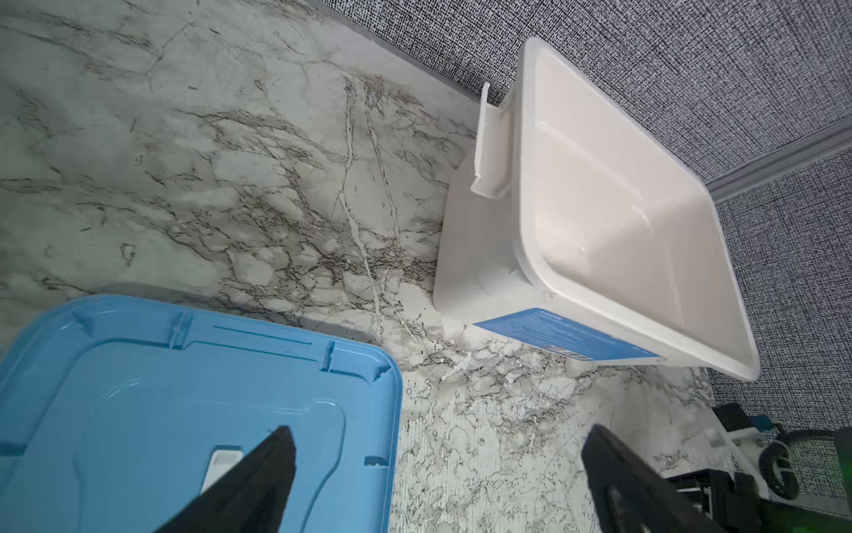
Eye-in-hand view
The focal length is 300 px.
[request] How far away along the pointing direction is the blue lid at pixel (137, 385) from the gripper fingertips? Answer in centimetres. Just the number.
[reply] 8.7
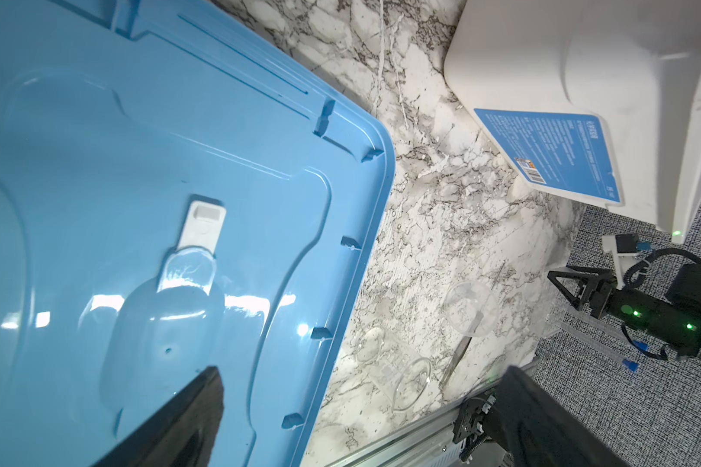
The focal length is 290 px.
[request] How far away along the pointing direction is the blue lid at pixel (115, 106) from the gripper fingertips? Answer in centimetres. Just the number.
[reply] 7.6
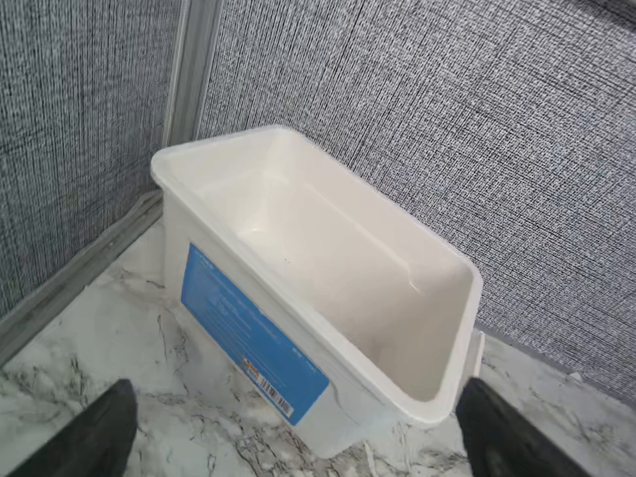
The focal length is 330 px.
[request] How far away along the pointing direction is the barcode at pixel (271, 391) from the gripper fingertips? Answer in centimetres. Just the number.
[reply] 16.5
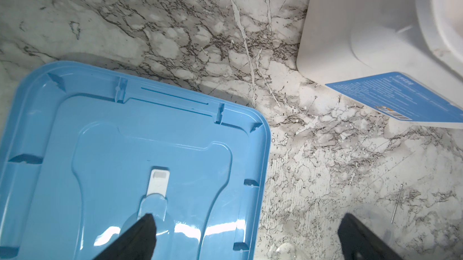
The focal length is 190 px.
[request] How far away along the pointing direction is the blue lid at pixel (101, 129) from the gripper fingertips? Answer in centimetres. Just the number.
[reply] 10.2
